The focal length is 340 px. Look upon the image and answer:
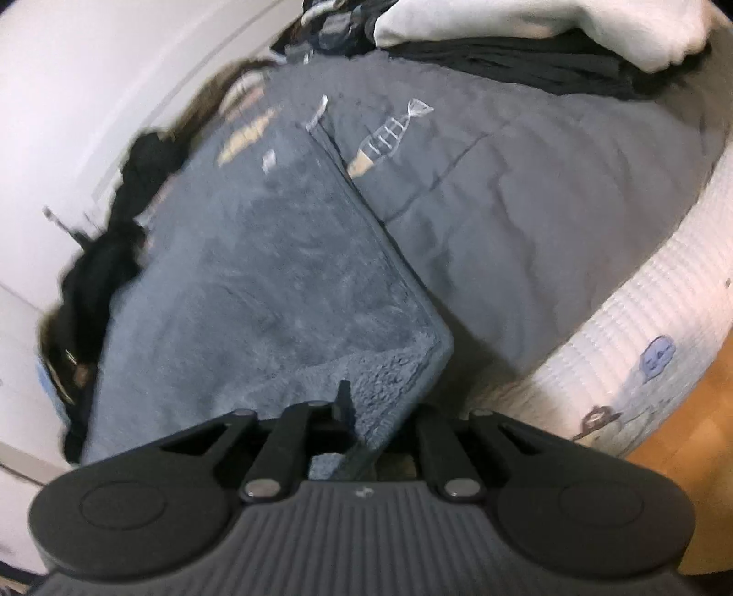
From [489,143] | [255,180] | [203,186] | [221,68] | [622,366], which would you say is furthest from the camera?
[221,68]

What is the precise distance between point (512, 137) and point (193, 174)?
106.9 cm

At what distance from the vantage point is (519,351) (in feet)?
0.60

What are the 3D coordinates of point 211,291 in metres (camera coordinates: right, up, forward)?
(-0.179, 0.017, 0.374)

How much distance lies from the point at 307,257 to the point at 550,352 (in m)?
0.21

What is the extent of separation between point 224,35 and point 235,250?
1691mm

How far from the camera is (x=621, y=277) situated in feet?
0.54

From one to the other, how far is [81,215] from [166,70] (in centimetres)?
103.4

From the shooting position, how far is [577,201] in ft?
0.60

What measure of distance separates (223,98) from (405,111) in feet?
4.48

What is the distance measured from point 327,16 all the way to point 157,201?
1.02 m

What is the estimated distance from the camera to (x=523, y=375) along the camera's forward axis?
0.18m

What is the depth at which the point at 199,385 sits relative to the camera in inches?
11.66

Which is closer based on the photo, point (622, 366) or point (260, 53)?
point (622, 366)

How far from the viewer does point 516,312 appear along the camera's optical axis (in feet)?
0.61

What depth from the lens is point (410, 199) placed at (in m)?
0.27

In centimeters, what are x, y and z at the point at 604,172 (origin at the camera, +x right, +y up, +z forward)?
(16.6, 9.2, 17.7)

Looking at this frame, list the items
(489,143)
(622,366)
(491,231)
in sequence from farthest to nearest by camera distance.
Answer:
(489,143), (491,231), (622,366)

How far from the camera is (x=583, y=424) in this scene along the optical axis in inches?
6.01

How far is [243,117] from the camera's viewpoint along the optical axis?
3.338 ft

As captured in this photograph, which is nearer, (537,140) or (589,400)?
(589,400)

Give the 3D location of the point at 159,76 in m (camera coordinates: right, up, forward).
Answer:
(-1.076, 1.217, 1.248)

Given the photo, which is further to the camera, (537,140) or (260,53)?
(260,53)
